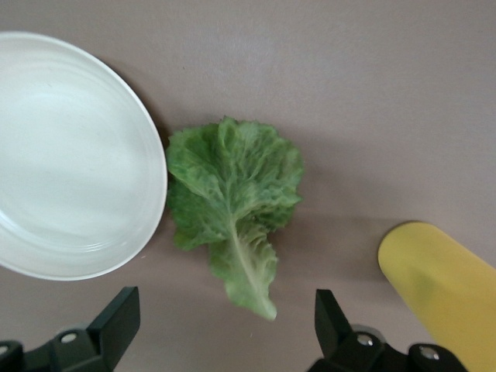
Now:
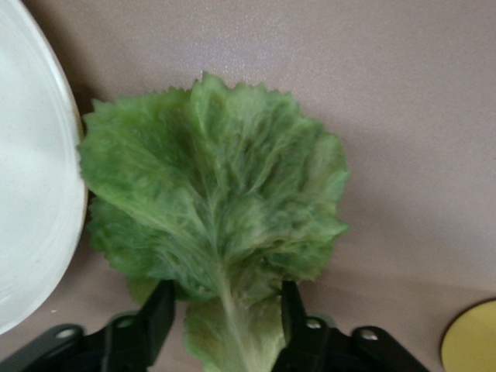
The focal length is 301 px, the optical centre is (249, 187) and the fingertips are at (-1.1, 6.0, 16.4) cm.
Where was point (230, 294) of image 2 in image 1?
[237, 236]
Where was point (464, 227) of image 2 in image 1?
[381, 184]
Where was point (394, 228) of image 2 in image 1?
[340, 188]
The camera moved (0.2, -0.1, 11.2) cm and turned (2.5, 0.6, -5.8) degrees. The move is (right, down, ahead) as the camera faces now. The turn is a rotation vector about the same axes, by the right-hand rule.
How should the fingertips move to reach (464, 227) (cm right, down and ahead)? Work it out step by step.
Match in image 1: (381, 184)
Lens distortion: small
With the camera's turn undone = (381, 184) rotated by (-2.5, -0.6, 5.8) degrees = (376, 210)
Disparity in x = 376 − 464 = -88 px
Pixels from centre = 376 − 249 = 127 px
Depth = (focal length × move right − pixels from centre × move ahead) / disparity = (301 × 0.2 − 127 × 11.2) / (-88) = (60.2 − 1422.4) / (-88) = -1362.2 / (-88) = 15.5 cm
Right of the camera = (x − centre x) × depth / focal length = (464 − 249) × 15.5 / 301 = 11.1 cm
Down from the camera = (y − centre y) × depth / focal length = (227 − 187) × 15.5 / 301 = 2.1 cm
From the fingertips = (right, down, depth) − fingertips = (11.1, 2.1, 15.5) − (-1.1, 6.0, 16.4) = (12.2, -3.9, -0.9) cm
Would closing now pinch that exact spot? no
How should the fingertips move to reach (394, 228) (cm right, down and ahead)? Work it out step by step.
Match in image 1: (340, 188)
Lens distortion: small
With the camera's turn undone = (340, 188) rotated by (-2.5, -0.6, 5.8) degrees = (336, 210)
Disparity in x = 336 − 394 = -58 px
Pixels from centre = 336 − 249 = 87 px
Depth = (focal length × move right − pixels from centre × move ahead) / disparity = (301 × 0.2 − 87 × 11.2) / (-58) = (60.2 − 974.4) / (-58) = -914.2 / (-58) = 15.8 cm
Right of the camera = (x − centre x) × depth / focal length = (394 − 249) × 15.8 / 301 = 7.6 cm
Down from the camera = (y − centre y) × depth / focal length = (228 − 187) × 15.8 / 301 = 2.2 cm
From the fingertips = (right, down, depth) − fingertips = (7.6, 2.2, 15.8) − (-1.1, 6.0, 16.4) = (8.7, -3.8, -0.6) cm
Would closing now pinch that exact spot? no
